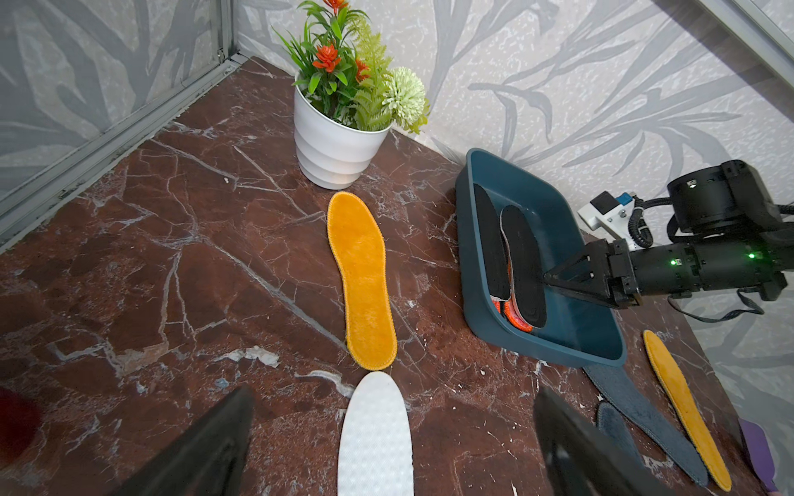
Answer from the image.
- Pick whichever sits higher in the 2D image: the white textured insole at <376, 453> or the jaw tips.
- the jaw tips
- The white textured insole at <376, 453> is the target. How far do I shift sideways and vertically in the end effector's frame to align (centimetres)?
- left 1.8 cm; down 19.0 cm
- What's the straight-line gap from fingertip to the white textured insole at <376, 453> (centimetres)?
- approx. 21.0 cm
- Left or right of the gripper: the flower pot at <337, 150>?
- left
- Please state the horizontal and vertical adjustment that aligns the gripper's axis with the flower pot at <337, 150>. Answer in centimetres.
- left 7.1 cm; up 3.2 cm
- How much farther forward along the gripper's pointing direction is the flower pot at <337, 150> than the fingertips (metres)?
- approx. 0.295 m
